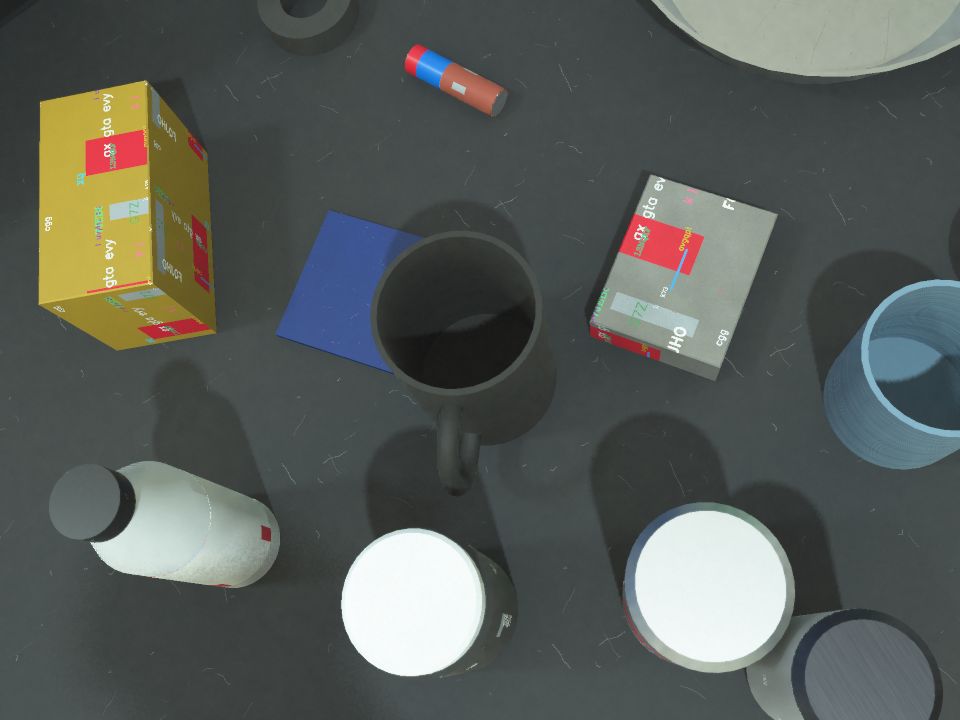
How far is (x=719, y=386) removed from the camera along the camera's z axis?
518 millimetres

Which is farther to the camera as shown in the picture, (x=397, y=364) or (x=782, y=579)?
(x=397, y=364)

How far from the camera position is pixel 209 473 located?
54.3cm

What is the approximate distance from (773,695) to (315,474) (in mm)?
266

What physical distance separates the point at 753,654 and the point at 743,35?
375mm

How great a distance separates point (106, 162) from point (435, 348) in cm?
20.4

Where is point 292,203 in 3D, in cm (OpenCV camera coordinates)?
(-11.5, -9.6, 58.5)

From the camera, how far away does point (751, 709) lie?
0.471 meters

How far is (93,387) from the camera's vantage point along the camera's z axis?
0.568 m

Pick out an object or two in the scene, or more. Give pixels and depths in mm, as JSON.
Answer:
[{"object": "box", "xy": [682, 276], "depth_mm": 509}, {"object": "bottle", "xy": [166, 523], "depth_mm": 406}]

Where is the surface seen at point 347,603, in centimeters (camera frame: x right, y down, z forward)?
(-5.3, 9.8, 38.1)

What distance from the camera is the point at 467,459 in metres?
0.492

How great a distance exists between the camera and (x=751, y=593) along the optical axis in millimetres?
370

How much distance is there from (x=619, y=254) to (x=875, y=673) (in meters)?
0.252

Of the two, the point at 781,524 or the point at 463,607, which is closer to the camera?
the point at 463,607

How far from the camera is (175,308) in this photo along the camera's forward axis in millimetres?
523

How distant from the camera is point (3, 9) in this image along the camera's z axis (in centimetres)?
63.5

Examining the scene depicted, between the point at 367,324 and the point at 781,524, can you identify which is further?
the point at 367,324
